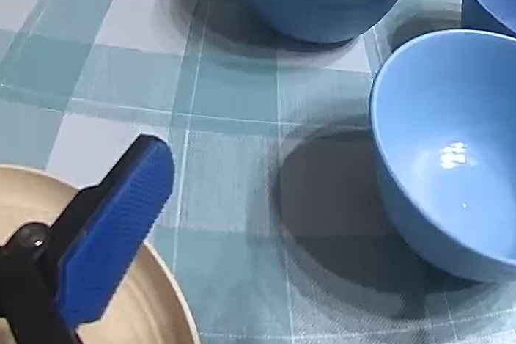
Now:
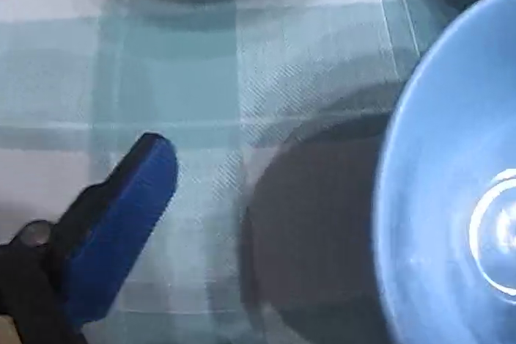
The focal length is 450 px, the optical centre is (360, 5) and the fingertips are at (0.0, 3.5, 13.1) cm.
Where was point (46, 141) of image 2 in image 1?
[135, 118]
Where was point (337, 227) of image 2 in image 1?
[338, 188]
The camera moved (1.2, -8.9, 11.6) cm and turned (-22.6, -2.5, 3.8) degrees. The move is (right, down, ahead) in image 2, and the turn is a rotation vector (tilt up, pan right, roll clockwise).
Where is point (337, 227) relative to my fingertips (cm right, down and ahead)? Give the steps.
Match in image 1: (338, 188)
Lens distortion: large, but it mostly cancels out here
Without the rotation = (338, 188) rotated by (22.6, 2.5, -3.8) degrees = (364, 2)
Shift in y = 2 - 227 = -225 px
Pixels from centre = 2 - 5 = -3 px
Depth = (focal length * move down - pixels from centre * move ahead) / shift = (450 * (-8.9) - (-3) * 11.6) / (-225) = (-4005 - (-34.8)) / (-225) = -3970.2 / (-225) = 17.6 cm
Right of the camera ~ -1.0 cm
Down from the camera ~ 9.5 cm
Offset = (right, down, depth) - fingertips = (-1.0, 9.5, 17.6) - (0.0, 3.5, 13.1) = (-1.0, 6.0, 4.5) cm
Between the fingers? no
